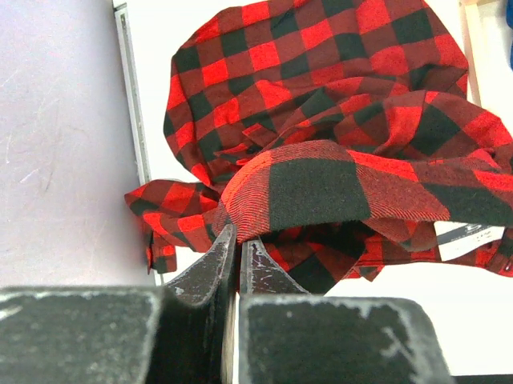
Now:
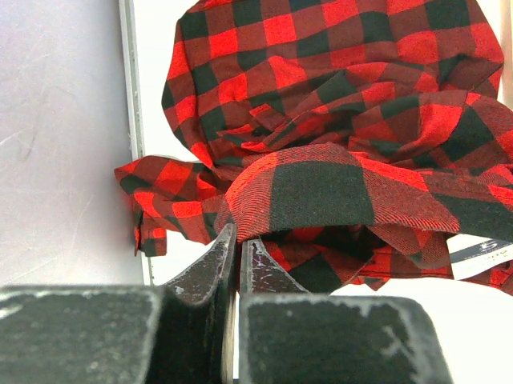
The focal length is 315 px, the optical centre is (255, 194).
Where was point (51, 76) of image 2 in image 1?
[64, 116]
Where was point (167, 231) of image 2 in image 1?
[176, 248]
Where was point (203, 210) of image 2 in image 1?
[205, 221]
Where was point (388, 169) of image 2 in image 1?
moved
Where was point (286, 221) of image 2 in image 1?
moved
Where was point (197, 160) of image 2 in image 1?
[198, 180]
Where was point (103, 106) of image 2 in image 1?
[111, 139]
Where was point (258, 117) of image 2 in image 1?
[251, 136]
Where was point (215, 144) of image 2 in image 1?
[213, 164]
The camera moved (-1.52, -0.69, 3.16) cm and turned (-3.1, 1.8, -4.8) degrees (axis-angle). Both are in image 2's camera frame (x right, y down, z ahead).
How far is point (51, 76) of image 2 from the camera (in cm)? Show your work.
Match in image 1: (64, 116)
Lens distortion: small
Without the rotation = (64, 116) rotated by (3.1, -1.8, 4.8) degrees = (55, 79)
Shift in x = 55 − 51 = 4 px, too small to triangulate
Estimated depth ≈ 37.3 cm
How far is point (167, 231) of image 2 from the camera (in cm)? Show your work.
Match in image 1: (176, 248)
Lens distortion: small
Without the rotation = (176, 248) rotated by (3.1, -1.8, 4.8) degrees = (162, 224)
Shift in y = 224 − 231 = -7 px, too small to triangulate
Estimated depth ≈ 44.3 cm
